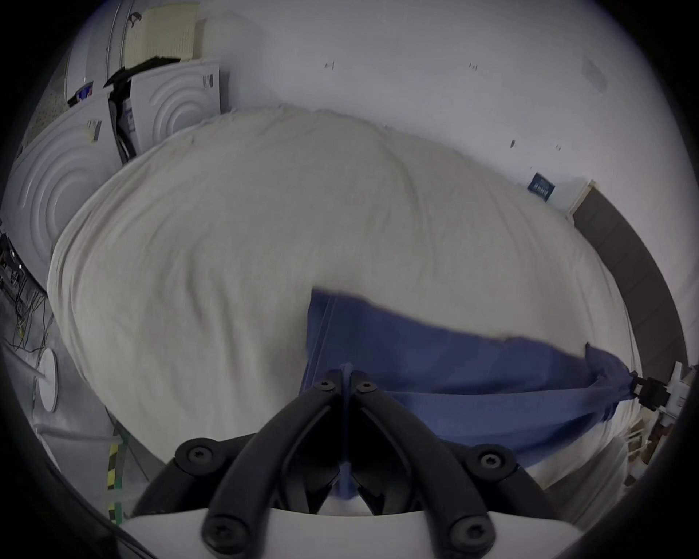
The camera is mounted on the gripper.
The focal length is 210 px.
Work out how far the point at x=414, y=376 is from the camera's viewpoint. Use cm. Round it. Roughly 17 cm from the viewpoint.
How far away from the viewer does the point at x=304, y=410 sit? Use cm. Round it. Looks like 7 cm.
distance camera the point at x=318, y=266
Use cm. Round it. Depth: 21 cm.
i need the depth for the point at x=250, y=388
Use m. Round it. The depth is 0.14 m.
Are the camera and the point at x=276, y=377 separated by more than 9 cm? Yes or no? Yes.
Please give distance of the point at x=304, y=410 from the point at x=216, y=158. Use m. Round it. Around 0.49 m.
